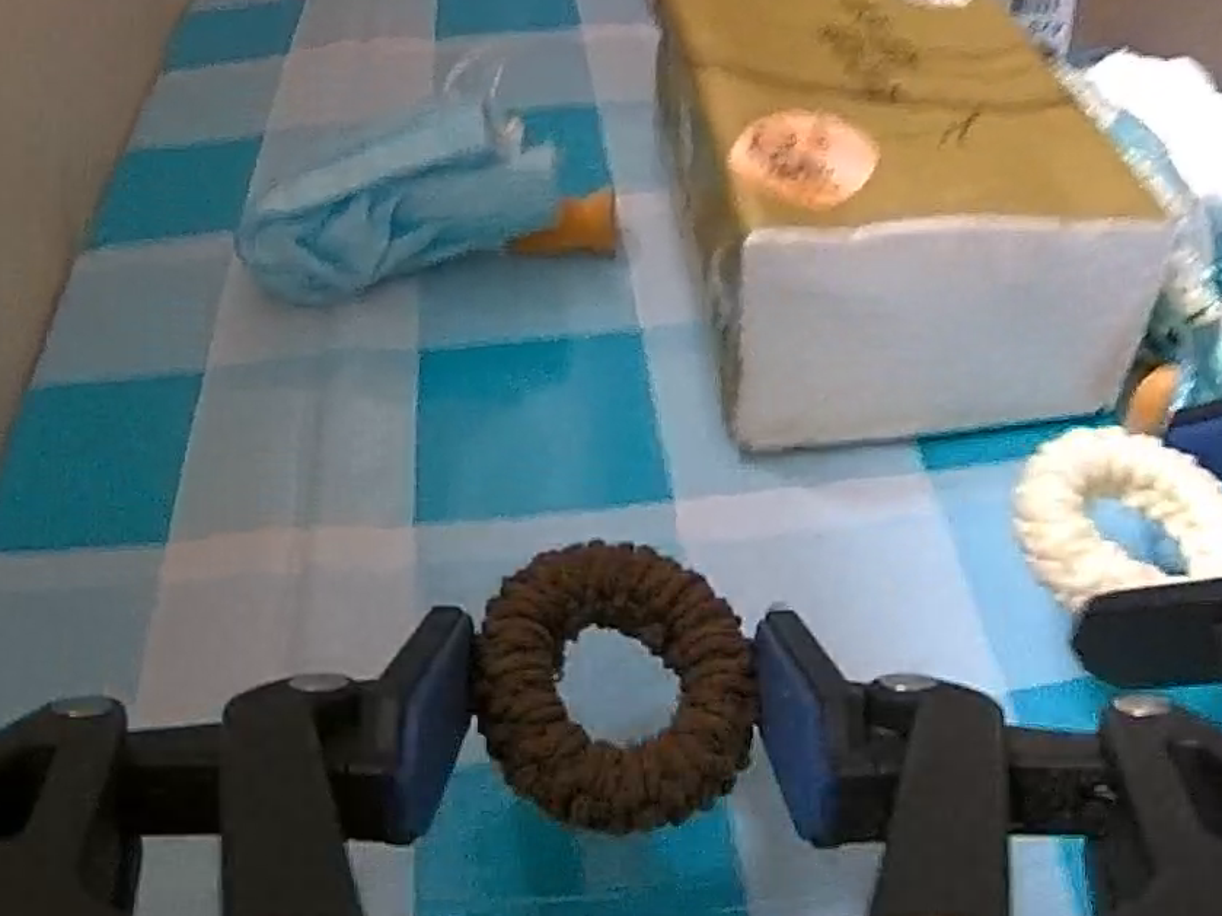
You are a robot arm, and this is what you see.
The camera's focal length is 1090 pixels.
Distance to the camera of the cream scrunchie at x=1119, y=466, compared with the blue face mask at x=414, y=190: closer.
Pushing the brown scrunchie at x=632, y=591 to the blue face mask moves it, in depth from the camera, farther
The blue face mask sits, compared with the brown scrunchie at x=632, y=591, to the left in the photo.
